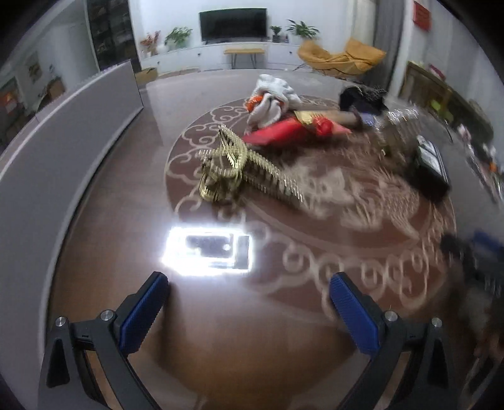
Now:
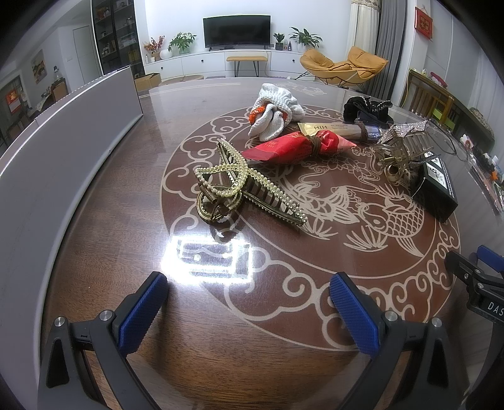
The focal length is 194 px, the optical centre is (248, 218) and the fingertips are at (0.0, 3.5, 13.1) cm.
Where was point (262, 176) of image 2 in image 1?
[261, 158]
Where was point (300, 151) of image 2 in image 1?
[297, 136]
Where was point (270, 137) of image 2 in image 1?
[267, 123]
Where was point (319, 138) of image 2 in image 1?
[315, 125]
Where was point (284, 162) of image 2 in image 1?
[282, 147]
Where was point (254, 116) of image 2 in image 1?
[252, 105]
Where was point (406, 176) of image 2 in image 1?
[400, 160]
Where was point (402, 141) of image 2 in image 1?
[395, 127]
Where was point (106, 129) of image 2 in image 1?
[109, 121]
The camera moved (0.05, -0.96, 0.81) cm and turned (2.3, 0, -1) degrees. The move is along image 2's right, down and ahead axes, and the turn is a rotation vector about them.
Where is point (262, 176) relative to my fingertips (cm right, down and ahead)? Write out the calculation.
Same point in image 1: (261, 158)
Lens distortion: small
Corrected for the turn = (261, 158) rotated by (-2.3, 0, 1) degrees = (262, 167)
Disparity in y = 167 - 176 = -9 px, too small to triangulate
Depth ≈ 14.1 cm
Right of the camera = (x - centre x) × depth / focal length = (262 - 248) × 14.1 / 194 = 1.0 cm
Down from the camera = (y - centre y) × depth / focal length = (176 - 218) × 14.1 / 194 = -3.1 cm
From the fingertips = (right, down, depth) - fingertips = (1.0, -3.1, 14.1) - (0.0, 3.5, 13.1) = (1.0, -6.6, 1.0) cm
Between the fingers? no
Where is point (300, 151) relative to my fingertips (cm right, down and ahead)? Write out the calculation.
Same point in image 1: (297, 136)
Lens distortion: small
Corrected for the turn = (297, 136) rotated by (-2.3, 0, 1) degrees = (298, 146)
Disparity in y = 146 - 151 = -5 px, too small to triangulate
Depth ≈ 17.3 cm
Right of the camera ≈ 5.0 cm
Down from the camera ≈ -6.5 cm
From the fingertips = (right, down, depth) - fingertips = (5.0, -6.5, 17.3) - (0.0, 3.5, 13.1) = (5.0, -10.0, 4.2) cm
Between the fingers? no
